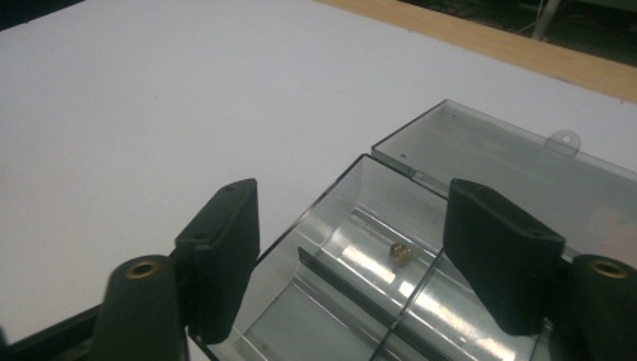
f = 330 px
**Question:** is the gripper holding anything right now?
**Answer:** no, the jaws are open and empty

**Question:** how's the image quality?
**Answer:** a bit dim and slightly soft

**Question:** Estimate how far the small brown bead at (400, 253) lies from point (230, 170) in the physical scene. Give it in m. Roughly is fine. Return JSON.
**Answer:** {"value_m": 0.13}

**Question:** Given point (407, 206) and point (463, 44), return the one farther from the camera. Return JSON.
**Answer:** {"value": "point (463, 44)"}

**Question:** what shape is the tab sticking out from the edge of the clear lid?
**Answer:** rounded, with a small hole

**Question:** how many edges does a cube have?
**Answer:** A cube has 12 edges.

